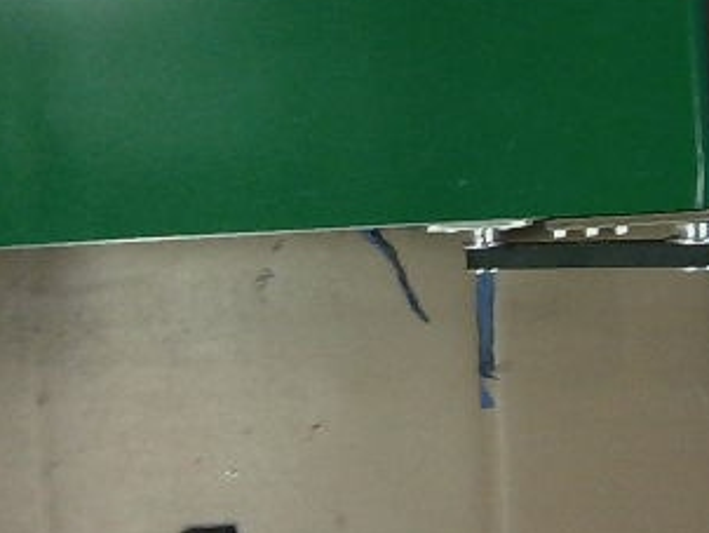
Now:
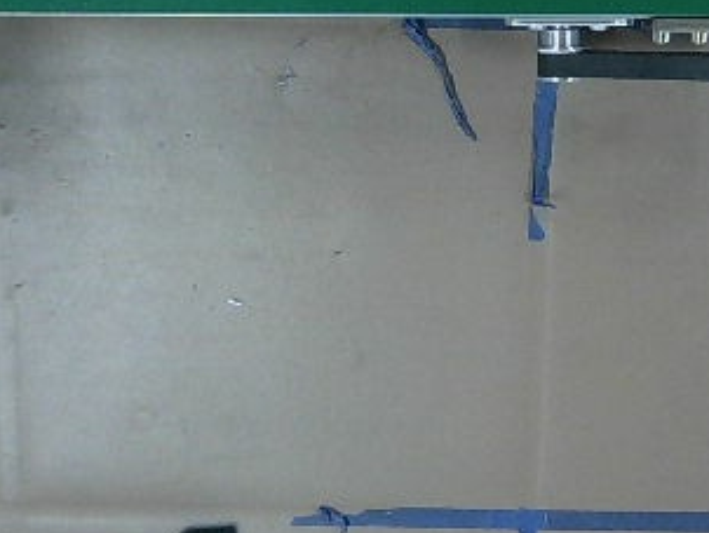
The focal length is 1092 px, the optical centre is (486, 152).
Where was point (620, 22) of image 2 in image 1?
[520, 223]
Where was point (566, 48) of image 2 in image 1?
[489, 243]
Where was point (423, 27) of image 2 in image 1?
[377, 228]
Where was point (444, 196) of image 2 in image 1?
[405, 372]
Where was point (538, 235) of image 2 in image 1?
[489, 404]
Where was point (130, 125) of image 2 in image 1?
[140, 324]
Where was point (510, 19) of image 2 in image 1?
[429, 226]
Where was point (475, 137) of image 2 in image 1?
[428, 320]
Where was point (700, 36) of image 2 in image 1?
[592, 231]
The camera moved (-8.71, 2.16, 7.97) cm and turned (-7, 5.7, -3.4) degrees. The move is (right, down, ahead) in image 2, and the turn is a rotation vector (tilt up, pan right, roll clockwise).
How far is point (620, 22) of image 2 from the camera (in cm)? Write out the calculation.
In image 1: (520, 223)
Lens distortion: small
With the camera's turn undone = (520, 223) rotated by (7, -5.7, 3.4) degrees = (411, 88)
Shift in x = 411 - 620 = -209 px
Pixels from centre = 411 - 486 = -75 px
Depth = (focal length * move right - pixels from centre * move ahead) / shift = (1092 * (-8.71) - (-75) * 7.97) / (-209) = (-9511.32 - (-597.75)) / (-209) = -8913.57 / (-209) = 42.6 cm
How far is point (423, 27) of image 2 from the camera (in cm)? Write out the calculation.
In image 1: (377, 228)
Lens distortion: small
With the camera's turn undone = (377, 228) rotated by (7, -5.7, 3.4) degrees = (265, 85)
Shift in x = 265 - 423 = -158 px
Pixels from centre = 265 - 486 = -221 px
Depth = (focal length * move right - pixels from centre * move ahead) / shift = (1092 * (-8.71) - (-221) * 7.97) / (-158) = (-9511.32 - (-1761.37)) / (-158) = -7749.95 / (-158) = 49.1 cm
